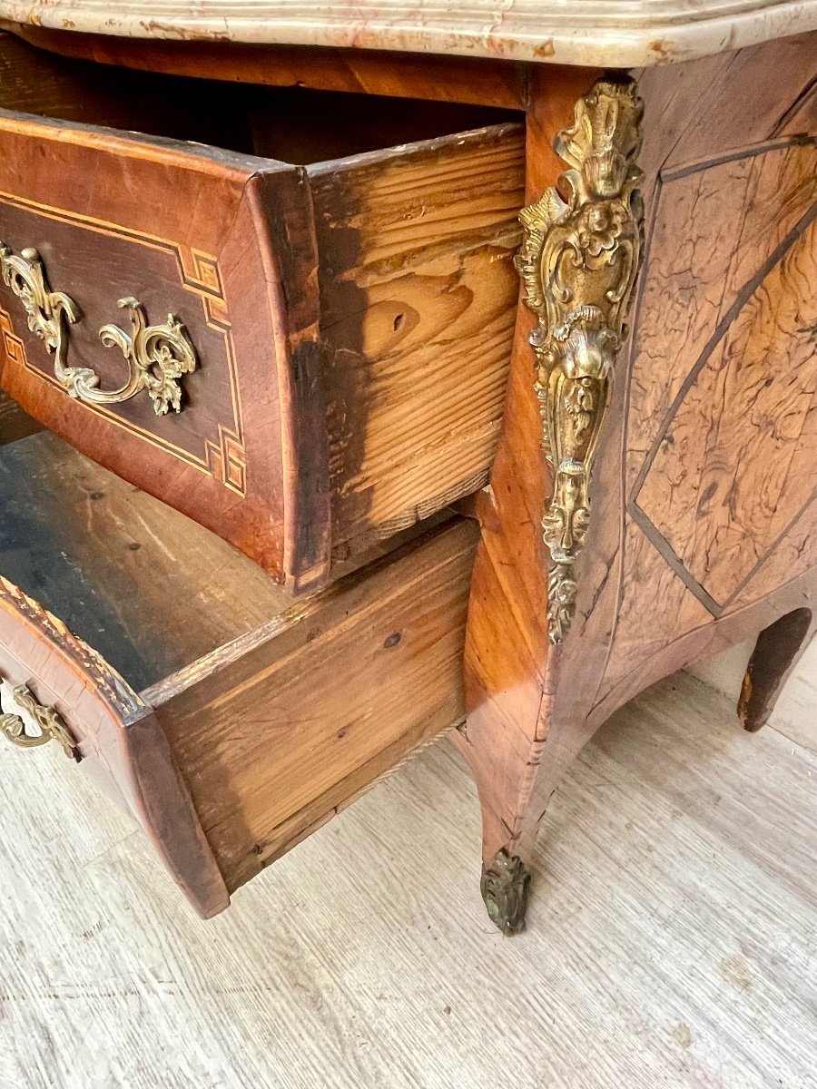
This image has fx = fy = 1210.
Q1. Please tell me the depth of the acanthus leaf ornament near <582, 306> as seen from the camera.
A1. 837 mm

Q2. Based on this photo, what's the distance between the acanthus leaf ornament near <582, 306> and the cabriole leg near <548, 457>?
A2. 138 mm

Q3. What is the real-world size of the acanthus leaf ornament near <582, 306> at its longest?
A3. 388 mm

Q4. what depth is the cabriole leg near <548, 457> at
A4. 934 mm

